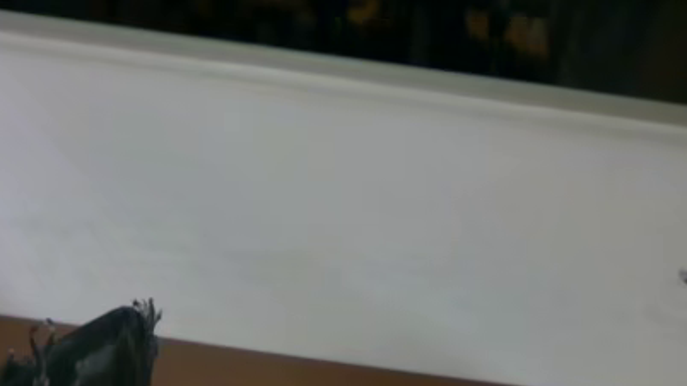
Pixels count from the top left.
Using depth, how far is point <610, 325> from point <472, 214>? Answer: 22.5 cm.
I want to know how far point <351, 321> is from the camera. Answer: 69.2 cm.
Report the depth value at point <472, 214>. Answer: 60.1 cm.
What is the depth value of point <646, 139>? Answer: 52.9 cm.
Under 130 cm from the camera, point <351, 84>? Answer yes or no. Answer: Yes.
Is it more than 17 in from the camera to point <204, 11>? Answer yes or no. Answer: Yes.
